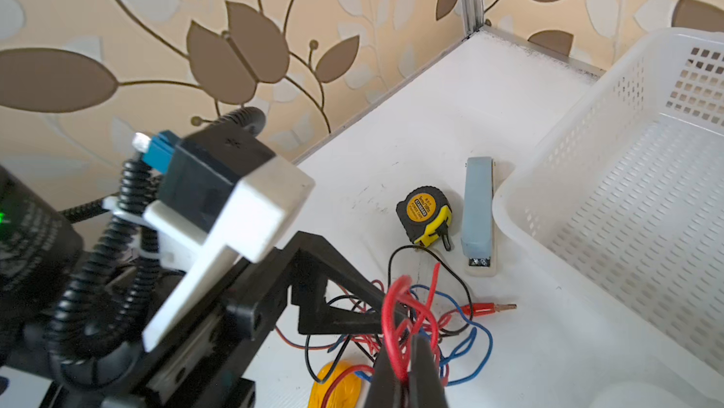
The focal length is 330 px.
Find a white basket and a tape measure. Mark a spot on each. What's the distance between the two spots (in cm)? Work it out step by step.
White basket: pixel (685, 194), depth: about 38.6 cm
Tape measure: pixel (423, 210), depth: about 43.6 cm
Gap across the image: about 30.6 cm
Depth gap = 43.6 - 38.6 = 5.0 cm
Distance = sqrt(gap across the image^2 + depth gap^2) = sqrt(30.6^2 + 5.0^2) = 31.0 cm
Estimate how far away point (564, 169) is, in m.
0.386
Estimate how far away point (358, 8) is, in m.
0.606
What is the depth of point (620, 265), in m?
0.361
